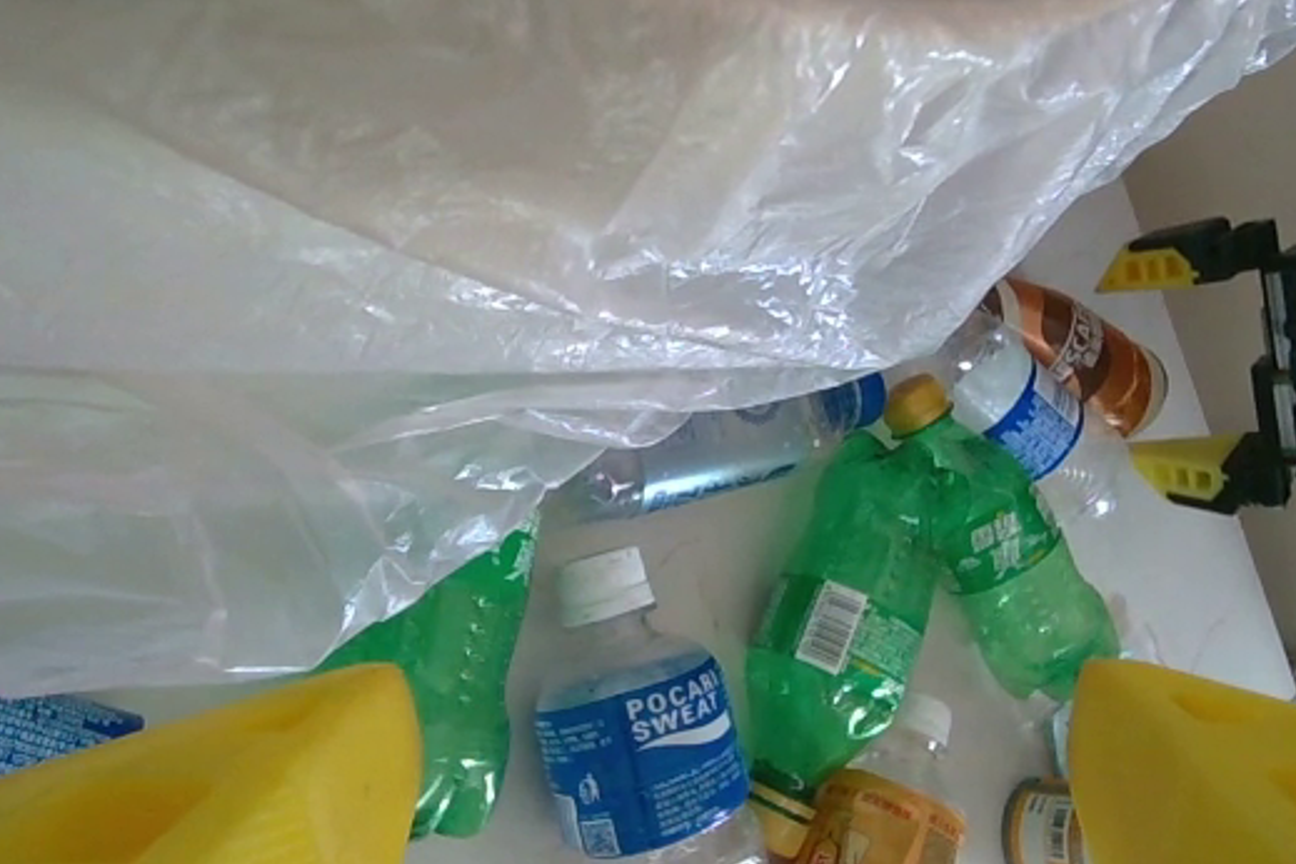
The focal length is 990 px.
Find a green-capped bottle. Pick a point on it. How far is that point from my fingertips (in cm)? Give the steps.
Where the fingertips would meet: pixel (742, 713), depth: about 9.4 cm
Green-capped bottle: pixel (842, 623), depth: about 36.3 cm
Ahead = object depth - fingertip depth = 36.3 - 9.4 = 26.9 cm
Right of the fingertips: about 4.2 cm
Down from the fingertips: about 6.7 cm
Total distance = sqrt(ahead^2 + right^2 + down^2) = sqrt(26.9^2 + 4.2^2 + 6.7^2) = 28.0 cm
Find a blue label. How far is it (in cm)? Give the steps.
Pixel: (643, 762)
Edge pixels: (554, 795), (734, 736)
Size in pixels = sqrt((734 - 554)^2 + (795 - 736)^2) = 189 px
Actual size: about 5.9 cm
Depth = focal length * actual size / size in pixels = 990 * 5.9 / 189 = 30.9 cm
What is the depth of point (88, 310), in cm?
6.8
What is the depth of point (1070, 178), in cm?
9.4
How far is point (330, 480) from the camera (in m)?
0.101
